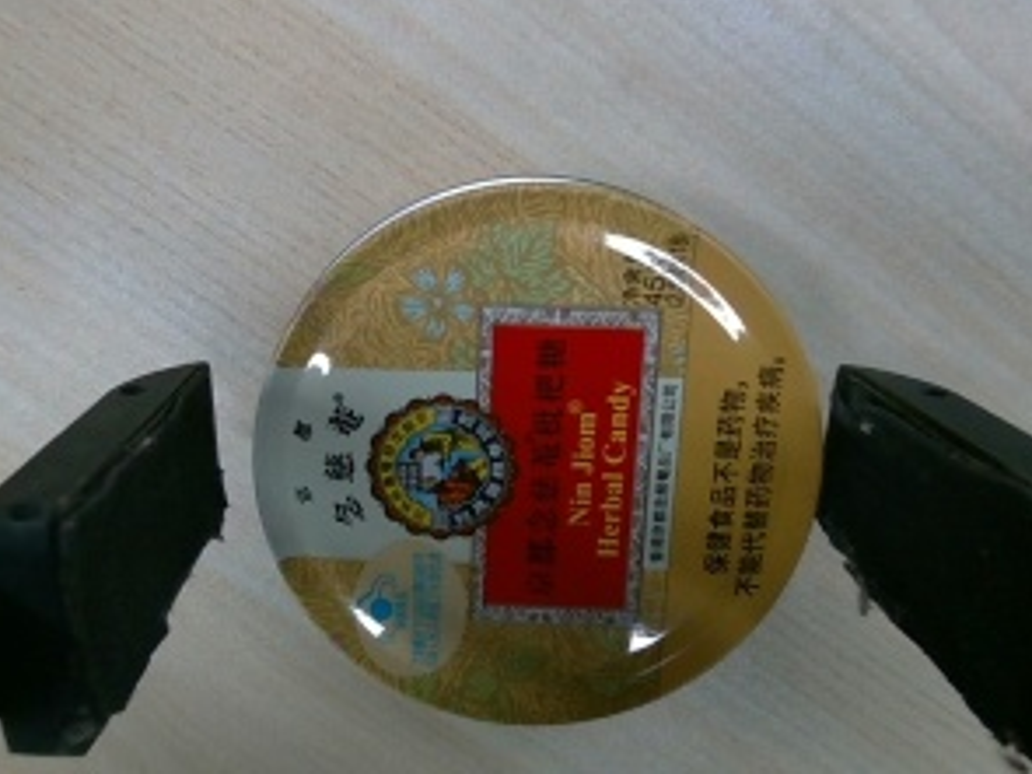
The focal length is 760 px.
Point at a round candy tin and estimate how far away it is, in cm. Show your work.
Location: (540, 418)
Edge pixels: (538, 180), (538, 719)
Span in pixels = 719 − 180 = 539 px
Physical span ≈ 6.8 cm
Distance = focal length × physical span ÷ span in pixels = 760 × 6.8 ÷ 539 = 9.6 cm
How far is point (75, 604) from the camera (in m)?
0.061
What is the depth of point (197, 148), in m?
0.109
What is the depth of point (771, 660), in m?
0.122
